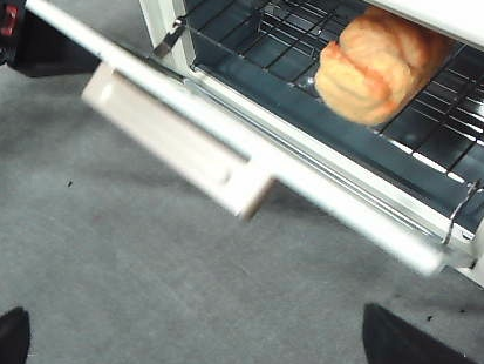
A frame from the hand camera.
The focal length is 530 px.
Q: From what the wrist cam shows, up or down to be dead-on the bread?
A: up
Q: How far in the gripper's pointing direction does the oven lie beyond the fingertips?
A: around 26.7 cm
Q: left or right of the gripper, the oven?
A: right
Q: After a 50 cm push forward along its pointing axis, is the end effector still shy of the bread?
A: nope
